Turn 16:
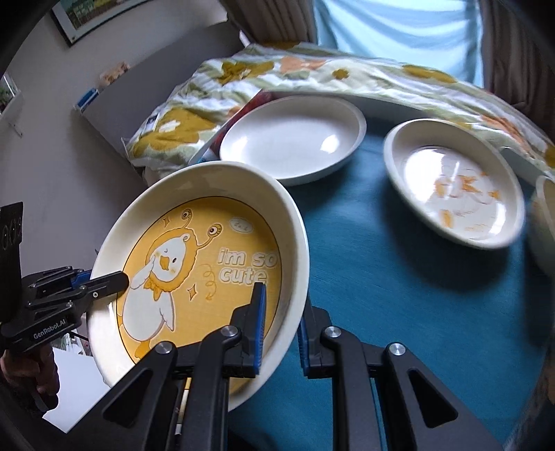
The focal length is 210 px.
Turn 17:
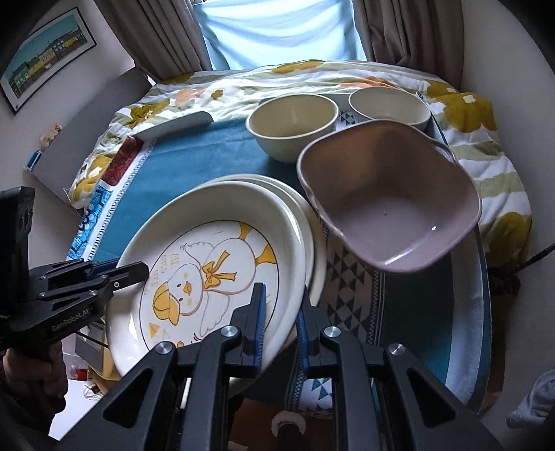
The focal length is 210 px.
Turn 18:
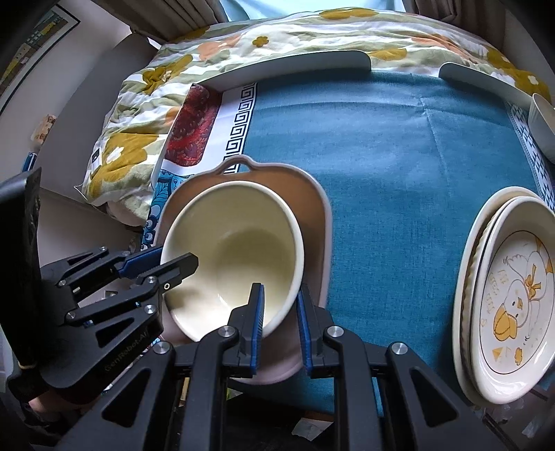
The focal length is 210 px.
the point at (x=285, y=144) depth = 8.4 inches.
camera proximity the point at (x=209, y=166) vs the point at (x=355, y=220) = The point at (x=355, y=220).
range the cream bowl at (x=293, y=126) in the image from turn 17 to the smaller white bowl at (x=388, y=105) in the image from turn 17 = 5.9 inches.
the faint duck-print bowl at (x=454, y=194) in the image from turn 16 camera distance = 6.2 inches.
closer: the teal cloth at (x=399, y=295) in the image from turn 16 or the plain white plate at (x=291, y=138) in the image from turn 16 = The teal cloth.
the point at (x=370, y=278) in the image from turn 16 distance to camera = 6.1 inches.
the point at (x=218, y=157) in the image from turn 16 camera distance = 10.5 inches.
